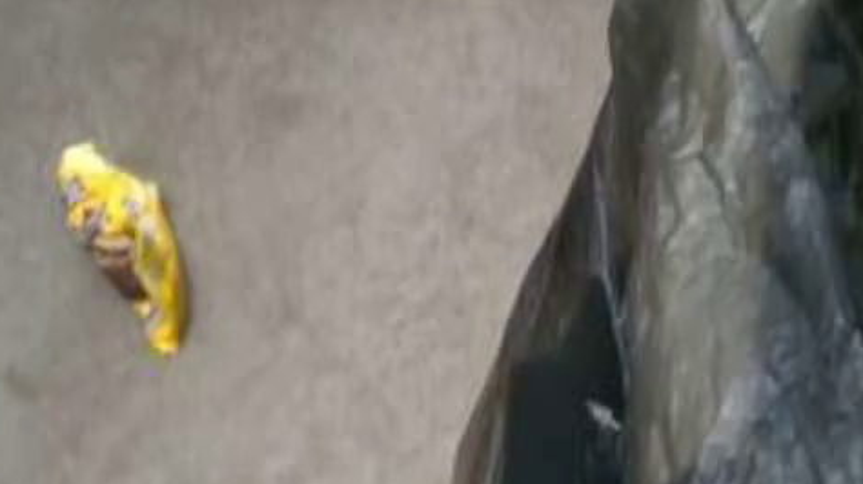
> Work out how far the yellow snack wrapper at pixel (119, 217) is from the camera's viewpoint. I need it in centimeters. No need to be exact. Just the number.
74
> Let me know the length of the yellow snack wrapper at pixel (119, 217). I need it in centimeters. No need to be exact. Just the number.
17
